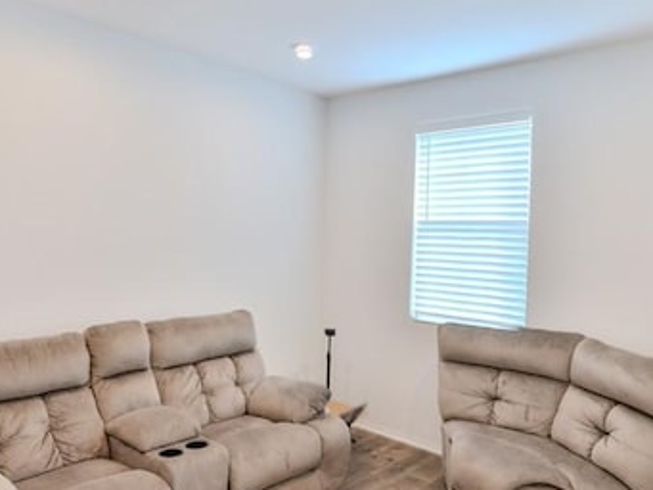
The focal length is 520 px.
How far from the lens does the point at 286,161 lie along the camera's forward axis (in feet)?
13.8

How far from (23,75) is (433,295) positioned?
117 inches

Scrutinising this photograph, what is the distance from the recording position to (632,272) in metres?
3.03

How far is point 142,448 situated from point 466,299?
2363 millimetres

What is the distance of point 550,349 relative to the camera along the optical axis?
307 cm

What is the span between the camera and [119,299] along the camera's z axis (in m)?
3.17

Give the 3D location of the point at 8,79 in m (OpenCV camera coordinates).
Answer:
(-1.65, -0.86, 2.70)

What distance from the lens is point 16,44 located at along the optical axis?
2.72 meters

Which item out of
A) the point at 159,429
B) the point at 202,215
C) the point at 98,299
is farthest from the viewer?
the point at 202,215

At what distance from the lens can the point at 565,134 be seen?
3.29 meters

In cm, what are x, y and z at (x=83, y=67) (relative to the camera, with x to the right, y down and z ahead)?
(-139, -101, 297)

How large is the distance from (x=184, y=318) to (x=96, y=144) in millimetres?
1165

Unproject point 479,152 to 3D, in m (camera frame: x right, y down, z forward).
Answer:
(1.09, -0.66, 3.70)

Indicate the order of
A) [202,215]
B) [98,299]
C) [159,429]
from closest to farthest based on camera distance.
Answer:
1. [159,429]
2. [98,299]
3. [202,215]

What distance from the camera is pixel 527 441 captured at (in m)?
2.88

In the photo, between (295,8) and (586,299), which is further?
(586,299)

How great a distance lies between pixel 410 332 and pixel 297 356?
99 cm

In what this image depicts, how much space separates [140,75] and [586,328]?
10.4ft

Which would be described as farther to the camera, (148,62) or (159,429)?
(148,62)

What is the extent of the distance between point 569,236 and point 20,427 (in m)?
3.19

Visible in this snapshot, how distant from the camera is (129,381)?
111 inches

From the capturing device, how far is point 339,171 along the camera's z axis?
4485 millimetres

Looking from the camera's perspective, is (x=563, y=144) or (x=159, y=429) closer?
(x=159, y=429)
